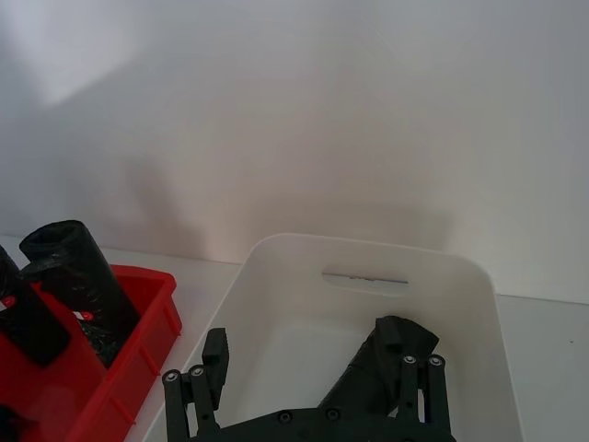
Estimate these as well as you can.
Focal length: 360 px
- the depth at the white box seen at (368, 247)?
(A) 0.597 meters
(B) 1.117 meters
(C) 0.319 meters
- C
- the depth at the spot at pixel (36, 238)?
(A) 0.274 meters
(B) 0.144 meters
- A
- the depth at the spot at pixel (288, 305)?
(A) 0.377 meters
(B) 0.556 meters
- A
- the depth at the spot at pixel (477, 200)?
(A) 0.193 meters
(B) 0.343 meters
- B
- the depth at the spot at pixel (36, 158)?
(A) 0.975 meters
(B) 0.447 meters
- B
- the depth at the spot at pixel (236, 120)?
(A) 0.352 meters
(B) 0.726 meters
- A
